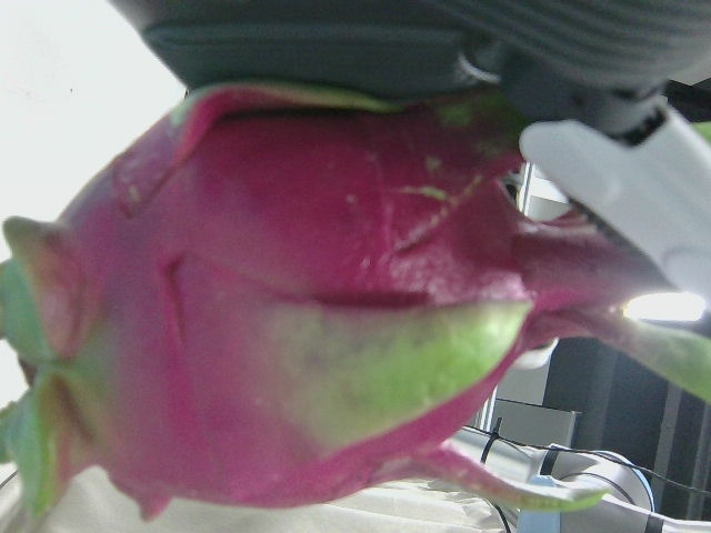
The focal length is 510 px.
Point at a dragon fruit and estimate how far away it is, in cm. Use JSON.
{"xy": [268, 311], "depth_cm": 9.1}
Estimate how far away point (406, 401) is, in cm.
9.0
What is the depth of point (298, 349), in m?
0.09
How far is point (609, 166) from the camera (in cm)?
8.0
